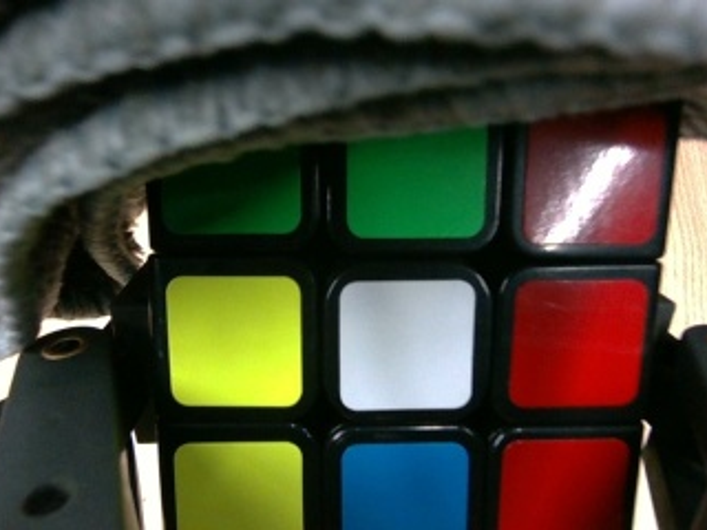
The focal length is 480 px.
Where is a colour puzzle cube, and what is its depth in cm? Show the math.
Location: (407, 281)
Edges: (153, 318), (650, 318)
Apparent size = 650 - 153 = 497 px
Actual size ~ 7.0 cm
Depth = focal length * actual size / apparent size = 480 * 7.0 / 497 = 6.8 cm
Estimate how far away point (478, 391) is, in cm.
6.9
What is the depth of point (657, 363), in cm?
7.5
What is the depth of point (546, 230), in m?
0.065
